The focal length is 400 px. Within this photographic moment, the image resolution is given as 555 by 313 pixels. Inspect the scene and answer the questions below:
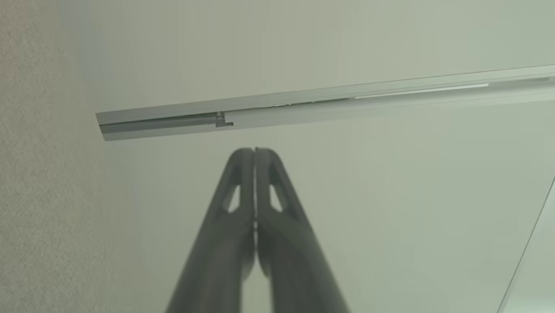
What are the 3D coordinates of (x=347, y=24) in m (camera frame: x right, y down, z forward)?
(0.126, -0.236, 0.695)

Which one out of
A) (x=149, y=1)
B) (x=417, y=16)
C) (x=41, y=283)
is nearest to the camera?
(x=41, y=283)

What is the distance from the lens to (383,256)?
3.534ft

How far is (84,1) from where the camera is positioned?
0.599m

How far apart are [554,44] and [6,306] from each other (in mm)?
955

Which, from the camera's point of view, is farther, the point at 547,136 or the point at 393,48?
the point at 547,136

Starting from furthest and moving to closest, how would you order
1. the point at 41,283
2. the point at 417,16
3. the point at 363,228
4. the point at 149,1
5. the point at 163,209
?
the point at 363,228 > the point at 163,209 > the point at 417,16 > the point at 149,1 > the point at 41,283

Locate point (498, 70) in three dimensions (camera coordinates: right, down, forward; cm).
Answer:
(44.9, -17.5, 80.3)

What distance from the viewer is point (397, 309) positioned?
4.003 ft

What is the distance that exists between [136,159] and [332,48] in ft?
1.470

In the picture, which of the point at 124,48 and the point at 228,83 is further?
the point at 228,83

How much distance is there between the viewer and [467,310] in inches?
50.49

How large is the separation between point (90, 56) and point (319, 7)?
1.318 ft

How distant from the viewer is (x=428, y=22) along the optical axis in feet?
2.352

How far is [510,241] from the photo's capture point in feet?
3.668

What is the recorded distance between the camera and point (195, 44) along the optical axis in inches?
26.48

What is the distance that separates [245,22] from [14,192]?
506 millimetres

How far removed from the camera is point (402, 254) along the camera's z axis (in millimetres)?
1082

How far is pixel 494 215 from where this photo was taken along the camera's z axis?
1.052m

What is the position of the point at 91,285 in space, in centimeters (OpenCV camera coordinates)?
(-16.1, 11.2, 34.2)

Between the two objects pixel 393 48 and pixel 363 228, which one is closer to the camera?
pixel 393 48

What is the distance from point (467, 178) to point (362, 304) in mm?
477

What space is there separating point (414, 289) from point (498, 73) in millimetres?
670
